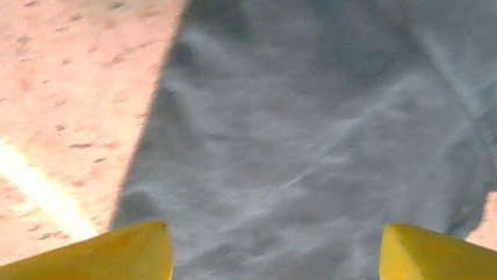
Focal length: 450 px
What lateral offset separates the dark slate-grey cloth t-shirt at (362, 69) from the gripper's fingertips in mm? right by 36 millimetres
Determine if the end effector, advanced 60 millimetres along its pointing direction, would still be short of the dark slate-grey cloth t-shirt at (362, 69). Return a boolean. true
